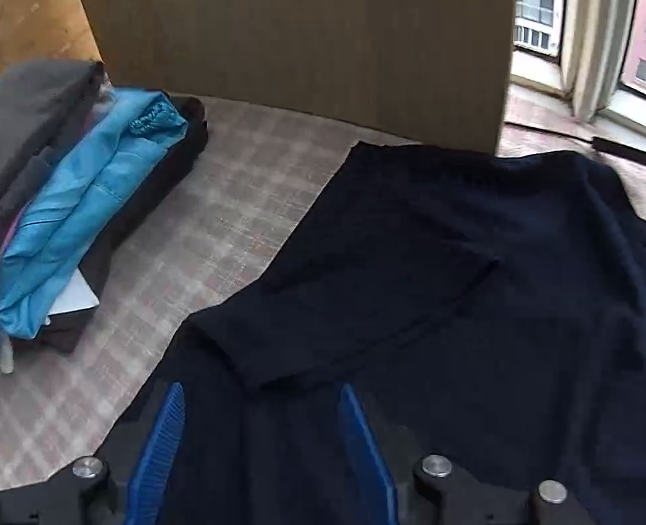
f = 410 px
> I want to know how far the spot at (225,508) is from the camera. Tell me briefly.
18 cm or so.
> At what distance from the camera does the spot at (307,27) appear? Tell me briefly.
I'd say 30 cm.
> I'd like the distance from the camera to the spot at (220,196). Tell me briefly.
Around 30 cm.
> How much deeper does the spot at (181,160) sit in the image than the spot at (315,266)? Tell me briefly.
Depth difference is 7 cm.
